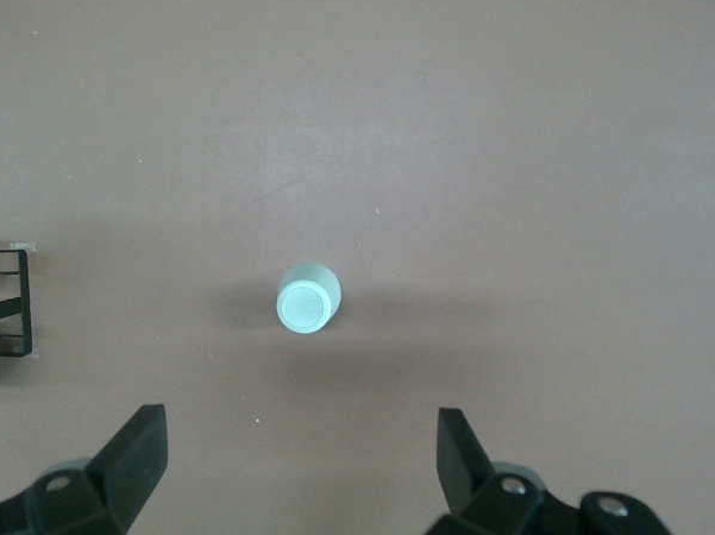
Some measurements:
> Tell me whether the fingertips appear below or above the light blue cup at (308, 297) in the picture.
Below.
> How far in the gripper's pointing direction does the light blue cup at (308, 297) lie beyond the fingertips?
Approximately 30.8 centimetres.
